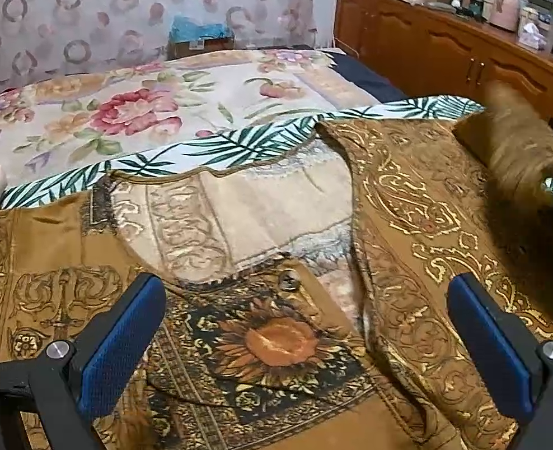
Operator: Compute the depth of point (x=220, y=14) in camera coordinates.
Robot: about 1571 millimeters
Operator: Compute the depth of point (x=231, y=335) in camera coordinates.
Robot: about 163 millimeters
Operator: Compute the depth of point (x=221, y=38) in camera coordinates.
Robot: about 1510 millimeters
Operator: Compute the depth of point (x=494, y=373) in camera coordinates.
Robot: about 71 millimeters
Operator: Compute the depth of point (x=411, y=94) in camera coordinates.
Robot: about 1471 millimeters
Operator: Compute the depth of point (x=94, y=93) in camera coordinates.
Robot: about 947 millimeters
